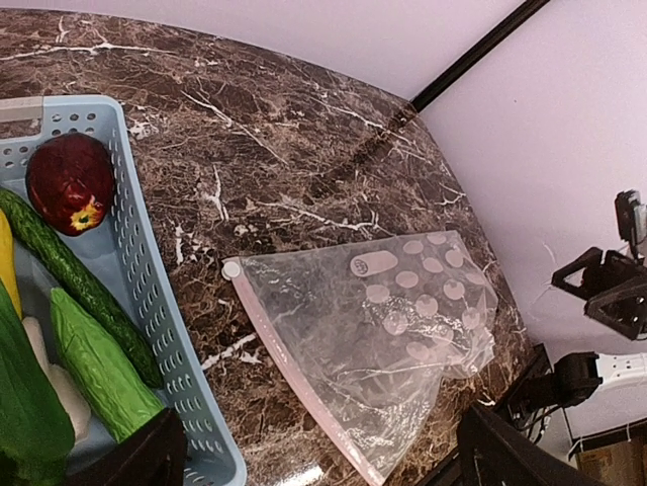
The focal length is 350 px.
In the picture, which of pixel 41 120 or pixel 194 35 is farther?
pixel 194 35

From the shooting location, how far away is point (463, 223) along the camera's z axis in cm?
68.8

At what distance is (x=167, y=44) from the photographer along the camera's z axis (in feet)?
1.363

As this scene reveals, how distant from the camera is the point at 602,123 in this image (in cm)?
55.4

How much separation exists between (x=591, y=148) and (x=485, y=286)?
1.697 feet

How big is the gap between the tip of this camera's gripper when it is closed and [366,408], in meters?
0.255

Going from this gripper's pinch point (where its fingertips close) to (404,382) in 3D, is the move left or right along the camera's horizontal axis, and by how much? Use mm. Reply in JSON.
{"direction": "right", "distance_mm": 94}

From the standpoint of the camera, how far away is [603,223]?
57.6 centimetres

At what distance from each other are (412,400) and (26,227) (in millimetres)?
399

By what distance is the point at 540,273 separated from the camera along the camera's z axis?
0.699 metres

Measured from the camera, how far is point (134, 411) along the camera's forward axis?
0.580 feet

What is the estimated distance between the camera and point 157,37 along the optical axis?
409mm

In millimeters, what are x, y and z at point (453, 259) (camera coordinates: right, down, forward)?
(175, 19, 416)

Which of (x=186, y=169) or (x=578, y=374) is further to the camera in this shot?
(x=578, y=374)

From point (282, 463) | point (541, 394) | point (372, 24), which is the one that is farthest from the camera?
point (372, 24)

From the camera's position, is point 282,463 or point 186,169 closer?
point 282,463

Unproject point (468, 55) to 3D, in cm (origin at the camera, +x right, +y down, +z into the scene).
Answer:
(40.8, -50.2, 76.7)

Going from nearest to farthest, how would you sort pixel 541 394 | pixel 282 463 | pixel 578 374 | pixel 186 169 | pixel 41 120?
1. pixel 41 120
2. pixel 282 463
3. pixel 186 169
4. pixel 578 374
5. pixel 541 394

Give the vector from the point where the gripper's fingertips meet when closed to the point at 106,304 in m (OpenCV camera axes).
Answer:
(-0.150, -0.012, 0.120)

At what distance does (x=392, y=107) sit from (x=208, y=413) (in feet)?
2.465

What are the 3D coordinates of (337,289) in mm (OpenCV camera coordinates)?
(25, 50, 389)

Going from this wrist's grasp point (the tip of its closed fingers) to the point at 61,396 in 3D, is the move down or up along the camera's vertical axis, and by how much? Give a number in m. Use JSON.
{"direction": "down", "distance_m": 0.044}

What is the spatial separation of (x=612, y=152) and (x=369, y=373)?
0.709 m

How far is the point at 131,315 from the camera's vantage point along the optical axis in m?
0.243

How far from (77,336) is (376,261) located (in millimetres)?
326

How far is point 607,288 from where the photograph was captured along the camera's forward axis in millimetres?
312

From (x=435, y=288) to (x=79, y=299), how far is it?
35.4cm
